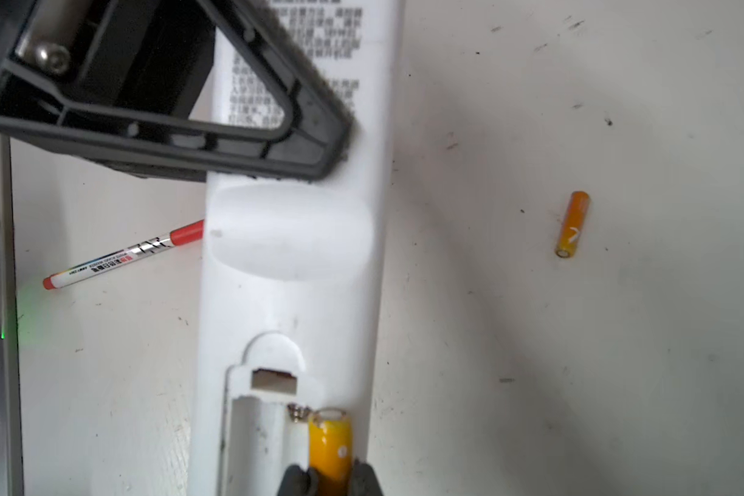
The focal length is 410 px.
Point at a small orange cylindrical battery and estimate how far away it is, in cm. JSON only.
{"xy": [580, 202], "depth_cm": 25.9}
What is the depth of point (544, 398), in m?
0.22
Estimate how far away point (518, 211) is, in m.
0.27
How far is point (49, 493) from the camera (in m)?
0.24
